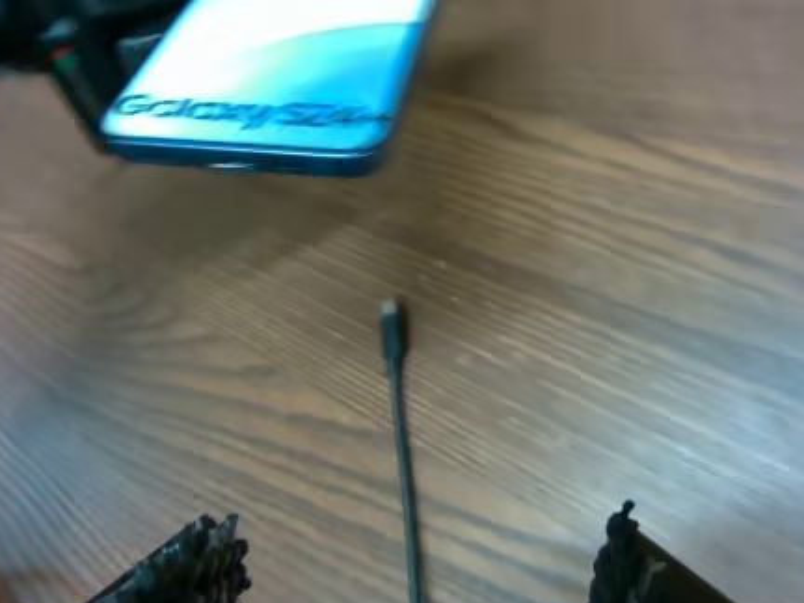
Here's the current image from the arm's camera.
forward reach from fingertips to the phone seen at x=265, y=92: 9.0 cm.
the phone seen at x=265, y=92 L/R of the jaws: Left.
